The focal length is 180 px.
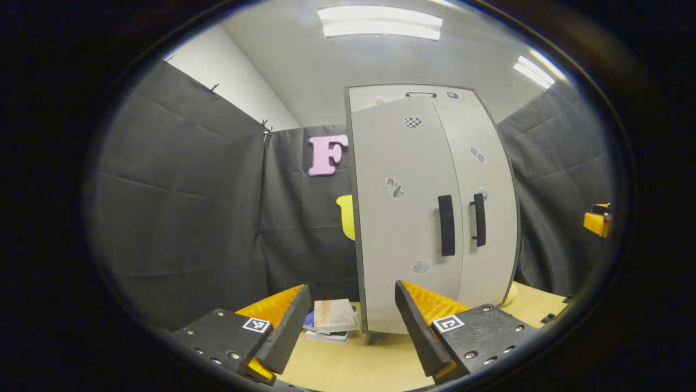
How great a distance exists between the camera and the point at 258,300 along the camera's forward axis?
835mm

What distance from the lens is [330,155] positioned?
4.226ft

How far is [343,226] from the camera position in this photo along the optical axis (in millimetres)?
1150

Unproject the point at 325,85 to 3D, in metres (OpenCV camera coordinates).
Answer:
(-0.349, -1.956, 2.119)

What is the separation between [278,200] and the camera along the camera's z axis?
1.17 meters

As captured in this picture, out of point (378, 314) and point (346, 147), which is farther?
point (346, 147)

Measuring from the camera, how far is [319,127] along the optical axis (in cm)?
135.5

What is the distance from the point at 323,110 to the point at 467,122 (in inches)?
113.04

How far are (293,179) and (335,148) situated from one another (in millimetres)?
424

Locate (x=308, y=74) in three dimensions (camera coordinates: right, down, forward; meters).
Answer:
(-0.566, -2.002, 1.834)

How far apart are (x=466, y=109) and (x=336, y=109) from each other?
9.076ft

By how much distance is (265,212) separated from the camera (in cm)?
112.9

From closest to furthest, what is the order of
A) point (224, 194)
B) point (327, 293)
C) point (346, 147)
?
point (224, 194), point (327, 293), point (346, 147)

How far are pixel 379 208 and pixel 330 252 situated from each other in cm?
74.9

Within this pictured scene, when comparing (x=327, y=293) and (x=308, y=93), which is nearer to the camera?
(x=327, y=293)

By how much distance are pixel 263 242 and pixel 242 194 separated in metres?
0.40

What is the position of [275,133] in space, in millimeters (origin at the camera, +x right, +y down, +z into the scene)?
(-629, -637, 1313)

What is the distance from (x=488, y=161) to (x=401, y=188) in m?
0.35

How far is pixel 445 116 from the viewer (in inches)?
19.61

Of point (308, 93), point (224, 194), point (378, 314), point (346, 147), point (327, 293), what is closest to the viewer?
point (378, 314)

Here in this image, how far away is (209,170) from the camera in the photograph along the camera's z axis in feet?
2.41

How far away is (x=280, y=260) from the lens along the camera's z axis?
3.450ft
